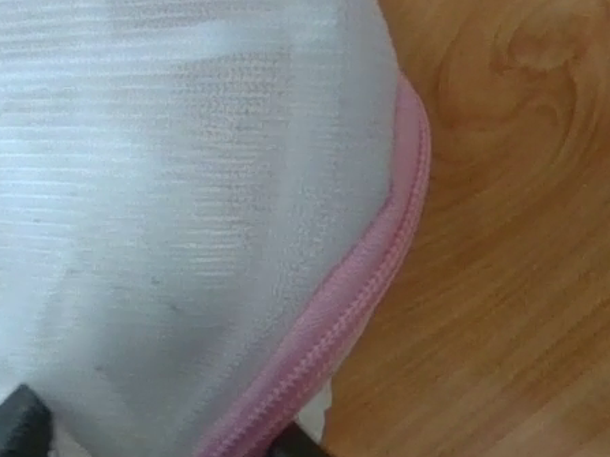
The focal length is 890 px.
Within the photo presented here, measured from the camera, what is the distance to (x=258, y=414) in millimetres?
118

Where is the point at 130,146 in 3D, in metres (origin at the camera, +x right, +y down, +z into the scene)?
(-0.024, -0.011, 0.117)

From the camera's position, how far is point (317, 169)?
120 millimetres

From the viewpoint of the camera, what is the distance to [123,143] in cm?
11.7

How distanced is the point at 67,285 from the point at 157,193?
1.8cm

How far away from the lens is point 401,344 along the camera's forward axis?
0.549ft

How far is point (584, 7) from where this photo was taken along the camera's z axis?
5.71 inches

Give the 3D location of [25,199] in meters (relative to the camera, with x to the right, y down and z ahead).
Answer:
(-0.040, -0.004, 0.121)

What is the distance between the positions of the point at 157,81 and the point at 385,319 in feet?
0.233

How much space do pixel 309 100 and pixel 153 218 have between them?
0.085ft

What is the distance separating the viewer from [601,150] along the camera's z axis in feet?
0.481

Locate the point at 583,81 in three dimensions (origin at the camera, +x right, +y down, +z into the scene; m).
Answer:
(0.041, -0.022, 0.147)

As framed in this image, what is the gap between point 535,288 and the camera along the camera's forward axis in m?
0.154

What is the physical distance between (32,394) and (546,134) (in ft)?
0.298

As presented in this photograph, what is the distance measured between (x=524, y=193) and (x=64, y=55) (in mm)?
78

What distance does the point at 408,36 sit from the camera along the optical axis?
0.521ft

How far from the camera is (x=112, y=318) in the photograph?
0.388ft
